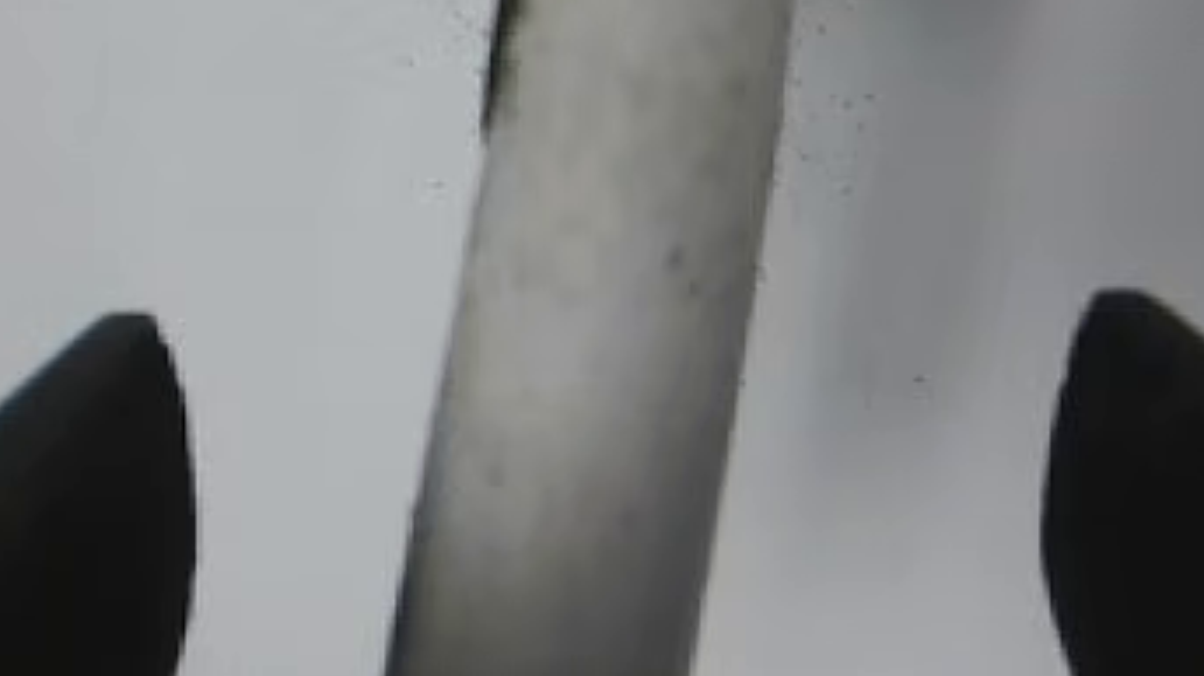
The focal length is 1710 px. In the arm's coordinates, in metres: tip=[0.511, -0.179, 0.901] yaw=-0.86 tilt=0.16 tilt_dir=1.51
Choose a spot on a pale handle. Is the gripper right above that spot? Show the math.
Pale handle: pixel (635, 225)
Where the gripper would land: (624, 446)
Error right in the image ~ 0.002 m
Error up in the image ~ 0.024 m
Image right, in the arm's axes = (cos(yaw), sin(yaw)) = (cos(-0.86), sin(-0.86)) = (0.652, -0.758)
Image up, in the arm's axes = (-sin(yaw), cos(yaw)) = (0.758, 0.652)
Move = error right * image right + error up * image up = 0.002 * (0.652, -0.758) + 0.024 * (0.758, 0.652) = (0.019, 0.014) m
Target = tip + move = (0.511, -0.179) + (0.019, 0.014) = (0.530, -0.165) m
Length of the move = sqrt(0.019**2 + 0.014**2) = 0.024 m
Lined up (within 0.02 m)? 0.024 >= 0.02, so no
